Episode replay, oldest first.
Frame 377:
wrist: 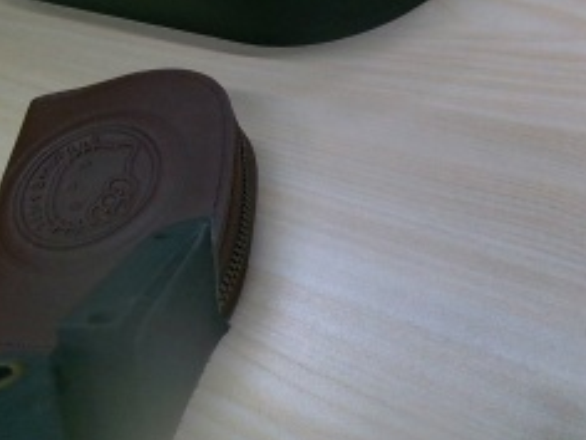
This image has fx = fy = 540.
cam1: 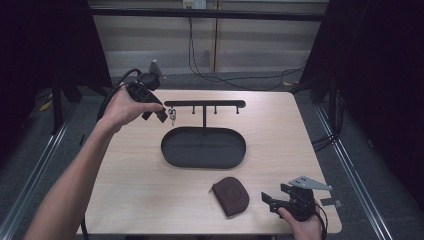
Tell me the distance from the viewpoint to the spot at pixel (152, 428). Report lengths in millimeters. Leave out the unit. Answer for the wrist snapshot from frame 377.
74
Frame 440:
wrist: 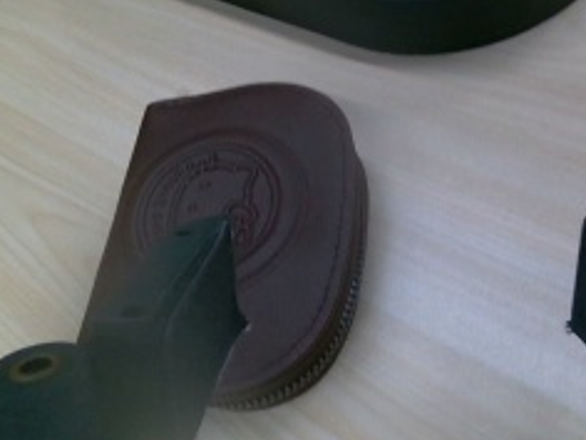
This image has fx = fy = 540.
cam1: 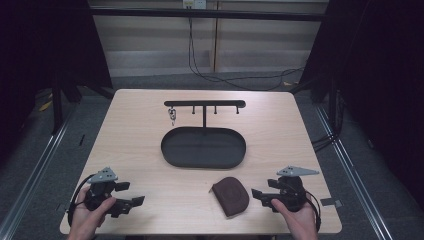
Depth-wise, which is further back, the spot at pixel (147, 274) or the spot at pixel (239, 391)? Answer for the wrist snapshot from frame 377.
spot at pixel (239, 391)
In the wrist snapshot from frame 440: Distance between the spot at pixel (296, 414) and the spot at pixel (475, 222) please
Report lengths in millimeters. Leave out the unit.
84
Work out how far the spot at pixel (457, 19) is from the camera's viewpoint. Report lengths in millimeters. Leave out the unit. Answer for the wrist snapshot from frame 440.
192
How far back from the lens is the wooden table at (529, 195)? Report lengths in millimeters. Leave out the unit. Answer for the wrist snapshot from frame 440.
172
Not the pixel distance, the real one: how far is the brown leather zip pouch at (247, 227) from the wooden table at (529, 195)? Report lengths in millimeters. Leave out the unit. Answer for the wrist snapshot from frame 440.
93
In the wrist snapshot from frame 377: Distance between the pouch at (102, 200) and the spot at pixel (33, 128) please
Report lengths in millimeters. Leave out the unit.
51
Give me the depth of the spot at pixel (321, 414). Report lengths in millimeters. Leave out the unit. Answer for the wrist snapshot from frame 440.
164
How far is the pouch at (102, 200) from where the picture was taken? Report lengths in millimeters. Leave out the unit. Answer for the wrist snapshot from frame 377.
174
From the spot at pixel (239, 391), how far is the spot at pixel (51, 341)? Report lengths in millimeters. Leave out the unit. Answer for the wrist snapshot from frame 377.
51
